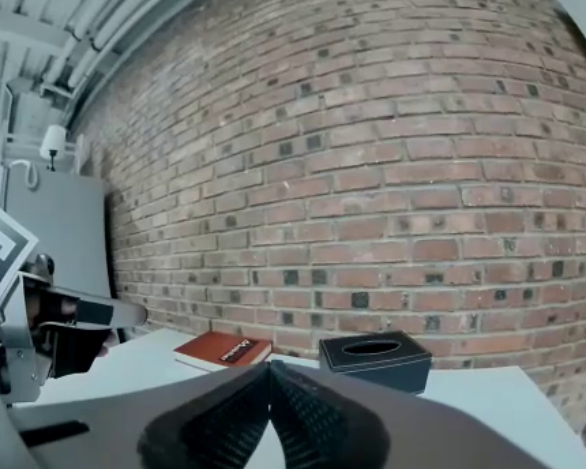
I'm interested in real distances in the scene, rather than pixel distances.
line length pixel (297, 383) to pixel (278, 96) ... 67.9 cm.
sensor-to-pixel (345, 252) distance ... 49.1 cm.
farther target (pixel (311, 149), pixel (316, 445)) ... Pixel (311, 149).
